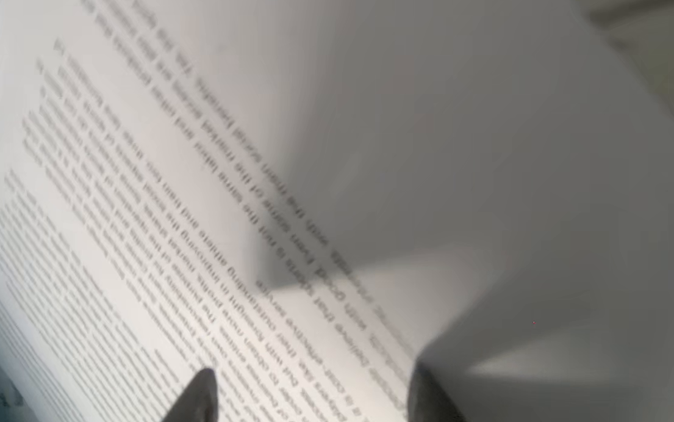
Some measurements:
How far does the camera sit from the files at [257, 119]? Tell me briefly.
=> Estimated at 92mm.
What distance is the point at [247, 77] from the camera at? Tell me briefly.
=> 89mm, roughly.
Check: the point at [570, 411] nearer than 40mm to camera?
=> No
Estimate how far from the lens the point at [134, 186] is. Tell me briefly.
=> I'd say 121mm.
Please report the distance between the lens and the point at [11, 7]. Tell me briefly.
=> Depth: 113mm.
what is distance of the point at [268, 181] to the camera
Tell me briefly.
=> About 98mm.
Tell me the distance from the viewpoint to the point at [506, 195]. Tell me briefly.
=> It's about 76mm away.
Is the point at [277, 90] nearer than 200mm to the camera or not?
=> Yes
